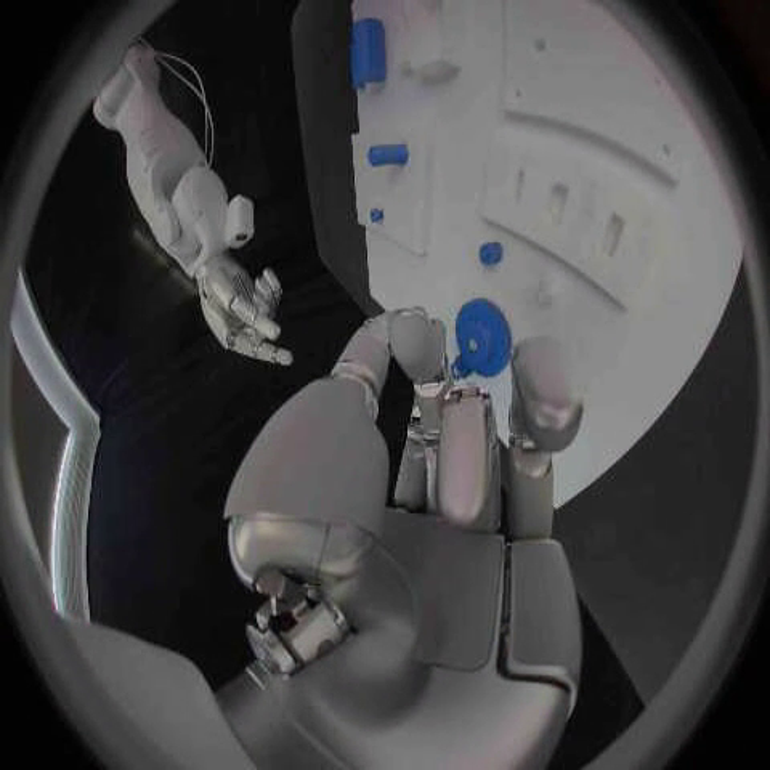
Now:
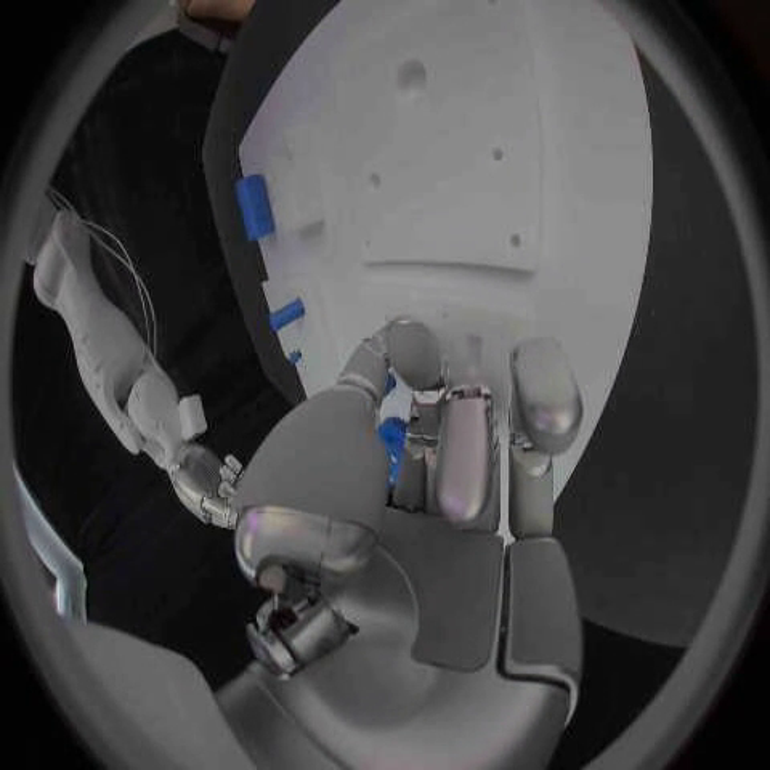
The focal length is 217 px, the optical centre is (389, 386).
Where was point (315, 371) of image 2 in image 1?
[395, 237]
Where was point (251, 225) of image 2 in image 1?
[360, 67]
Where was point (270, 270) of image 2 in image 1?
[363, 123]
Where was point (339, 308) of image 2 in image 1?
[453, 161]
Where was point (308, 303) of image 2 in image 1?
[413, 154]
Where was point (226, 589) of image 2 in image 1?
[236, 459]
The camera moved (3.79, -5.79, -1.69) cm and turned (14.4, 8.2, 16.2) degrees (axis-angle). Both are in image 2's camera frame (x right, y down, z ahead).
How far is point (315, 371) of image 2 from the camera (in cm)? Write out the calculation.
Same point in image 1: (395, 237)
Lens distortion: too large to triangulate
Depth ≈ 26.7 cm
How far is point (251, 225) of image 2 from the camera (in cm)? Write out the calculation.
Same point in image 1: (360, 67)
Lens distortion: too large to triangulate
Depth ≈ 18.2 cm
